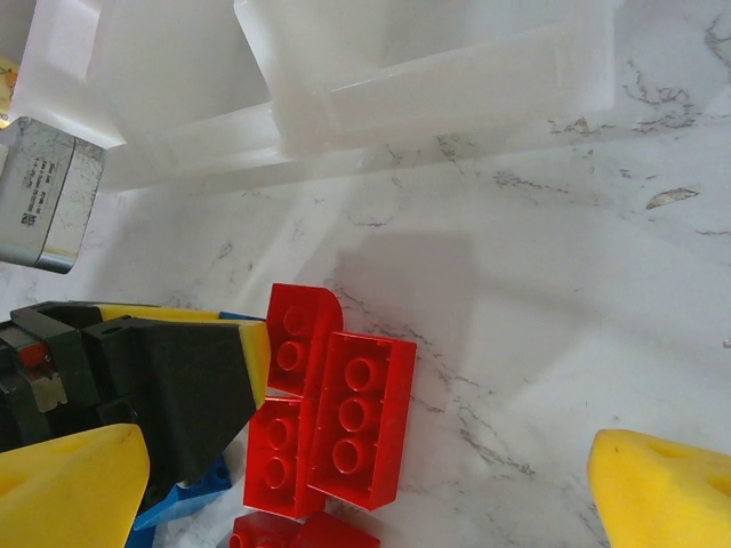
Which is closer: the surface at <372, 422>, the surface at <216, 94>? Closer: the surface at <372, 422>
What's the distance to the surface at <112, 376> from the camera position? Roughly 13.9 cm from the viewpoint.
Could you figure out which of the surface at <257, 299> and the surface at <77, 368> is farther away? The surface at <257, 299> is more distant.
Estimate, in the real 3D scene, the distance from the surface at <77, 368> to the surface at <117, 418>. Somewhere around 2.0 cm.
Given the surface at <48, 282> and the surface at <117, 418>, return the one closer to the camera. The surface at <117, 418> sits closer.
